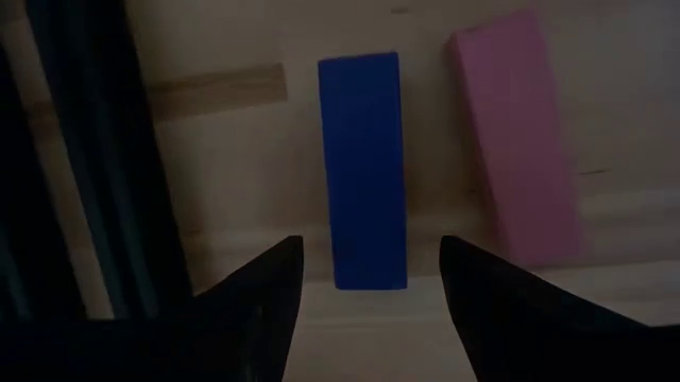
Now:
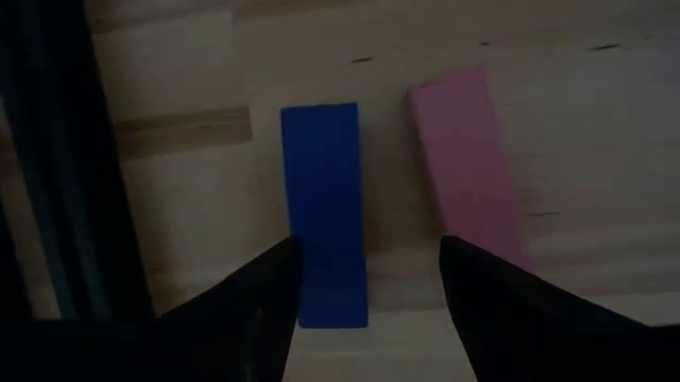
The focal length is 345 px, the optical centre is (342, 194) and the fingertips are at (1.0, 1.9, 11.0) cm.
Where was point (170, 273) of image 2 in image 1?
[203, 235]
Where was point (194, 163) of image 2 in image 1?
[228, 124]
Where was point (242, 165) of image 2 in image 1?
[277, 124]
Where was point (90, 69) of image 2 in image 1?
[124, 30]
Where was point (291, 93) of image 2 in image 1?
[327, 45]
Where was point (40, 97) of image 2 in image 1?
[77, 60]
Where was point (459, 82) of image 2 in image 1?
[507, 25]
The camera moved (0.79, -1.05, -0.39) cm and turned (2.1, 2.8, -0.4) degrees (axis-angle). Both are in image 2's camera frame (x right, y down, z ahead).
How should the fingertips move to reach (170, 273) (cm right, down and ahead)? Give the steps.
Same point in image 1: (203, 235)
Lens distortion: small
Without the rotation = (203, 235) rotated by (-2.1, -2.8, 0.4) degrees = (182, 248)
Shift in y = 248 - 273 = -25 px
Pixels from centre = 248 - 194 = 54 px
Depth = (focal length × move down - pixels from centre × move ahead) / shift = (345 × (-1.05) - 54 × (-0.39)) / (-25) = (-362.25 - (-21.06)) / (-25) = -341.19 / (-25) = 13.6 cm
Right of the camera = (x - centre x) × depth / focal length = (170 - 342) × 13.6 / 345 = -6.8 cm
Down from the camera = (y - centre y) × depth / focal length = (273 - 194) × 13.6 / 345 = 3.1 cm
From the fingertips = (right, down, depth) - fingertips = (-6.8, 3.1, 13.6) - (1.0, 1.9, 11.0) = (-7.8, 1.2, 2.6) cm
Between the fingers? no
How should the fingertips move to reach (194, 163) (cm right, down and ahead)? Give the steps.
Same point in image 1: (228, 124)
Lens distortion: small
Without the rotation = (228, 124) rotated by (-2.1, -2.8, 0.4) degrees = (210, 135)
Shift in y = 135 - 163 = -28 px
Pixels from centre = 135 - 194 = -59 px
Depth = (focal length × move down - pixels from centre × move ahead) / shift = (345 × (-1.05) - (-59) × (-0.39)) / (-28) = (-362.25 - 23.01) / (-28) = -385.26 / (-28) = 13.8 cm
Right of the camera = (x - centre x) × depth / focal length = (194 - 342) × 13.8 / 345 = -5.9 cm
Down from the camera = (y - centre y) × depth / focal length = (163 - 194) × 13.8 / 345 = -1.2 cm
From the fingertips = (right, down, depth) - fingertips = (-5.9, -1.2, 13.8) - (1.0, 1.9, 11.0) = (-6.9, -3.1, 2.8) cm
Between the fingers? no
